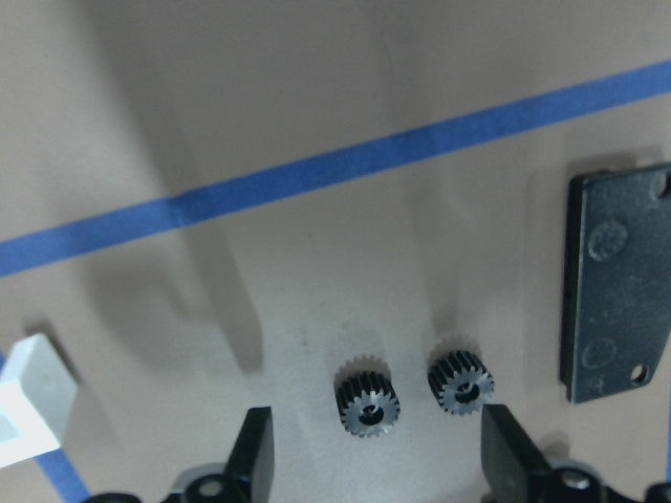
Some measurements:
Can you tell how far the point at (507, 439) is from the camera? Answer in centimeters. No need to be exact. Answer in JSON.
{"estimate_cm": 13}
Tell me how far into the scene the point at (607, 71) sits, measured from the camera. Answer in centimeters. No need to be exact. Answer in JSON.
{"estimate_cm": 15}
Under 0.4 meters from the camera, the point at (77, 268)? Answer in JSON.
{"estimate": true}
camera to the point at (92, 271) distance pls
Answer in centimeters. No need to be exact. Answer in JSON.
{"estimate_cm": 15}
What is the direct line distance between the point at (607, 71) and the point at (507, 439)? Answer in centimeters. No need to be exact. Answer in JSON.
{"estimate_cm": 11}
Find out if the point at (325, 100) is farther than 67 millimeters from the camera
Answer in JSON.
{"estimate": true}
